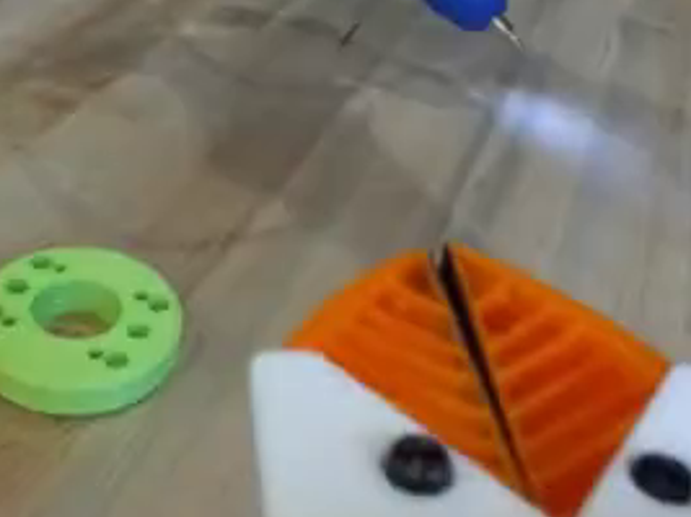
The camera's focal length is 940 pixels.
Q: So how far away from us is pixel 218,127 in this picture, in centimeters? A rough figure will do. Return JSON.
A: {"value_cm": 55}
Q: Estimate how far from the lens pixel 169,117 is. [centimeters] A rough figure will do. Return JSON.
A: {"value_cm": 56}
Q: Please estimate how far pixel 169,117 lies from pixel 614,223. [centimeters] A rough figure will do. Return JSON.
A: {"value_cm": 26}
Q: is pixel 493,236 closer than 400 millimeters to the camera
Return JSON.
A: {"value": false}
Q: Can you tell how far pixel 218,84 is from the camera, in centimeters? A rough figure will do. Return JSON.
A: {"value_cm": 60}
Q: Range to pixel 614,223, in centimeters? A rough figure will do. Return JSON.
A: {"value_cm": 54}
